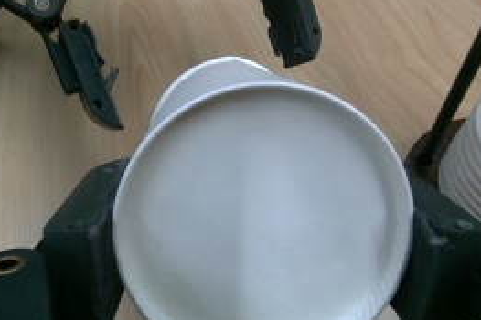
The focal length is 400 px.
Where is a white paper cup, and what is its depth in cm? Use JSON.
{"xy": [264, 205], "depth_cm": 7.7}
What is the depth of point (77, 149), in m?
0.26
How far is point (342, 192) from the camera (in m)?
0.08
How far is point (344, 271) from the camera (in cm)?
8.0
